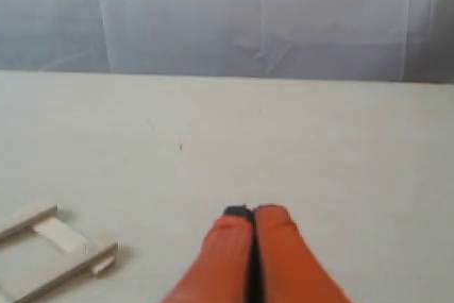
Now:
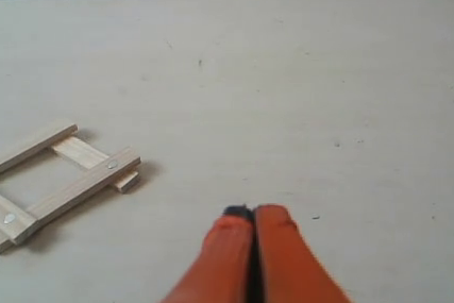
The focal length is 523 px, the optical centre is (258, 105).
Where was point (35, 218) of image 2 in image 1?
[12, 299]
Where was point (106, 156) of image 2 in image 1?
[84, 239]
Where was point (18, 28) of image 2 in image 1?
[7, 100]
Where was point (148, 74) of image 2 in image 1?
[130, 155]
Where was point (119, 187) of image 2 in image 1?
[95, 271]
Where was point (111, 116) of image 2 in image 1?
[91, 196]
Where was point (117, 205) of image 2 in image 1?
[92, 289]
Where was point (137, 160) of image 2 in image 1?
[114, 244]
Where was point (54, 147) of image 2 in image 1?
[34, 226]
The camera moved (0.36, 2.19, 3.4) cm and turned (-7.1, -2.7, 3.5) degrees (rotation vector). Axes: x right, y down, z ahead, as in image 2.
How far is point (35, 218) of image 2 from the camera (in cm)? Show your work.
Match in image 1: (12, 299)
Lens distortion: small
Without the rotation = (12, 299) rotated by (7.1, 2.7, -3.5) degrees = (60, 238)
Parallax in x = 60 - 35 = 25 px
Pixels from centre = 60 - 258 = -198 px
Depth = (focal length * move right - pixels from centre * move ahead) / parallax = (523 * 0.36 - (-198) * 3.4) / 25 = (188.28 - (-673.2)) / 25 = 861.48 / 25 = 34.5 cm
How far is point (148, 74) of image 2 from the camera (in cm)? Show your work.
Match in image 1: (130, 155)
Lens distortion: small
Without the rotation = (130, 155) rotated by (7.1, 2.7, -3.5) degrees = (158, 97)
Parallax in y = 97 - 74 = 23 px
Pixels from centre = 97 - 105 = -8 px
Depth = (focal length * move down - pixels from centre * move ahead) / parallax = (523 * 2.19 - (-8) * 3.4) / 23 = (1145.37 - (-27.2)) / 23 = 1172.57 / 23 = 51.0 cm
